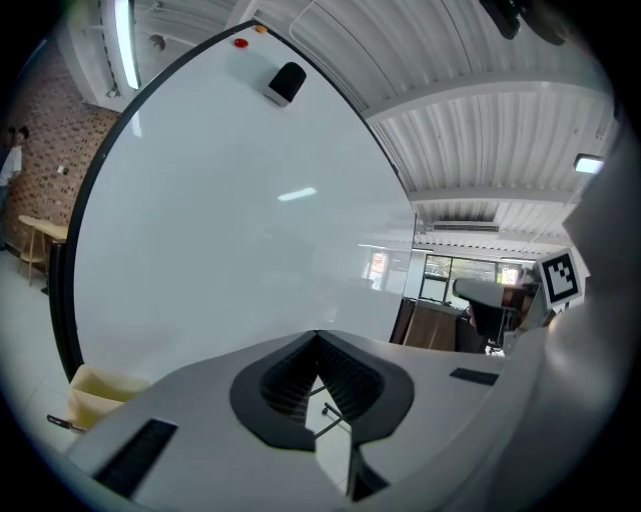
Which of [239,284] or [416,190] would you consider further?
[416,190]

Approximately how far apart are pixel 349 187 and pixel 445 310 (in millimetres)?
2305

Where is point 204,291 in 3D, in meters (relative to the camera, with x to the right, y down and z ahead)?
(-0.161, 0.052, 0.180)

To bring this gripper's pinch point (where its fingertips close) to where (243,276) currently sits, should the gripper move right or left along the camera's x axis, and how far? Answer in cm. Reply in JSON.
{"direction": "left", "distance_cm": 12.5}

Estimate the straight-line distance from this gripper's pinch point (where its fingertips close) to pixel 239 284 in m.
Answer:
0.168

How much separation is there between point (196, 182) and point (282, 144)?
0.161 m

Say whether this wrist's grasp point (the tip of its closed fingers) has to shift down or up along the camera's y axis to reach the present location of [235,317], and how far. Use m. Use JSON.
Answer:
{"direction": "down", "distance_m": 0.048}

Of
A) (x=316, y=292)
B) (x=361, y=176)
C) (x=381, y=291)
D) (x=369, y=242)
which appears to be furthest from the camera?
(x=381, y=291)

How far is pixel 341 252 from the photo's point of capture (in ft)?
1.237

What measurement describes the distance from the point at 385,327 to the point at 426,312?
1.688 meters

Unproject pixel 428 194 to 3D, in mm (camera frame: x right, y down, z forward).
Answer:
(1934, -1068, 2255)

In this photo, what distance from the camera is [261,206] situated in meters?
0.227

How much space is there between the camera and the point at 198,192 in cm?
16.1

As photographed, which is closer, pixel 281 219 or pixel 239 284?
pixel 239 284

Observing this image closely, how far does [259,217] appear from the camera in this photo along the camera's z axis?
227 mm

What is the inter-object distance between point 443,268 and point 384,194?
5.417 m

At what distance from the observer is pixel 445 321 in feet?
5.294

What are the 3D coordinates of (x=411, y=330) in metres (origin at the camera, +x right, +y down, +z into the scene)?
(1.369, 1.144, 1.921)

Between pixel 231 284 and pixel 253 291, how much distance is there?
0.126 feet

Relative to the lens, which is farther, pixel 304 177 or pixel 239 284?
pixel 304 177

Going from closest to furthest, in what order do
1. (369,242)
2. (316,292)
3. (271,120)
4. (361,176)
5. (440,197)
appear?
1. (271,120)
2. (316,292)
3. (361,176)
4. (369,242)
5. (440,197)

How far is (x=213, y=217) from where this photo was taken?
0.180 meters

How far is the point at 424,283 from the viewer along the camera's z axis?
4.678m

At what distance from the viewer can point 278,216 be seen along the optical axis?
0.818ft

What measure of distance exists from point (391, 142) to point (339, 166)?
78.31 inches

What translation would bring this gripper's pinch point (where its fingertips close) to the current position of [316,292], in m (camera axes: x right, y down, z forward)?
(-0.014, 0.033, 0.224)

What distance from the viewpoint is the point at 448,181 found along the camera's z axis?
1.872m
